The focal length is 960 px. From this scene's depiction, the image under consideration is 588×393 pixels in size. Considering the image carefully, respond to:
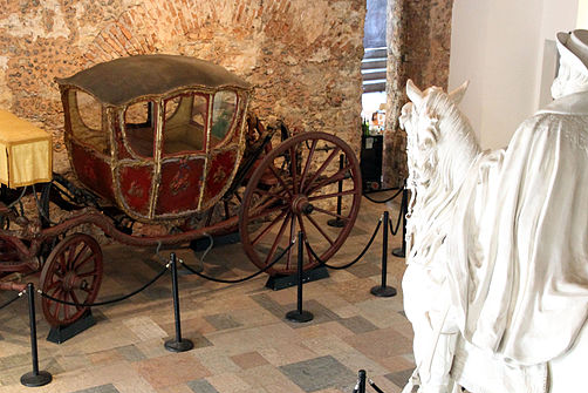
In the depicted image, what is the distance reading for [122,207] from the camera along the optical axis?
24.1ft

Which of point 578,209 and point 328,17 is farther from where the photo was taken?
point 328,17

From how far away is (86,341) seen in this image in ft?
23.2

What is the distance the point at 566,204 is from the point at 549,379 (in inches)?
30.7

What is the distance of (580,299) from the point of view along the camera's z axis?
4144 mm

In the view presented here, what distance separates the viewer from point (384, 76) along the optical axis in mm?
16409

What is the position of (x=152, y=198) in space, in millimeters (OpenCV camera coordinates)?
(-1099, 19, 7463)

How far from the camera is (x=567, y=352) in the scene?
422cm

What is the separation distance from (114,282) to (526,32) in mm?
4906

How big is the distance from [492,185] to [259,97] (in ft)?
17.2

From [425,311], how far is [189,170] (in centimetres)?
333

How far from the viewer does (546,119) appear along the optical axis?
431 cm

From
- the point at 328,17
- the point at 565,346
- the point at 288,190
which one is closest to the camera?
the point at 565,346

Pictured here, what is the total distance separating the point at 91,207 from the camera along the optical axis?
321 inches

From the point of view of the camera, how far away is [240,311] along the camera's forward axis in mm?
7648

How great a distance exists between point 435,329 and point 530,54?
239 inches

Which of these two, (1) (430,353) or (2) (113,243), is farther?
(2) (113,243)

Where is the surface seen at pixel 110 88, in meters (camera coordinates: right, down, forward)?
(-1.39, -0.82, 7.22)

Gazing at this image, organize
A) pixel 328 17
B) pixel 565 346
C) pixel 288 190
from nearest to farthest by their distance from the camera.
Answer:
pixel 565 346 < pixel 288 190 < pixel 328 17

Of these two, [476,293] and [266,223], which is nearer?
[476,293]

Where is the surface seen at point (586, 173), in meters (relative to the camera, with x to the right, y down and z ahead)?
(1.26, -0.10, 4.25)

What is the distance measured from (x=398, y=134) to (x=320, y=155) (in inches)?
49.5

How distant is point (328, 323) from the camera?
748 cm
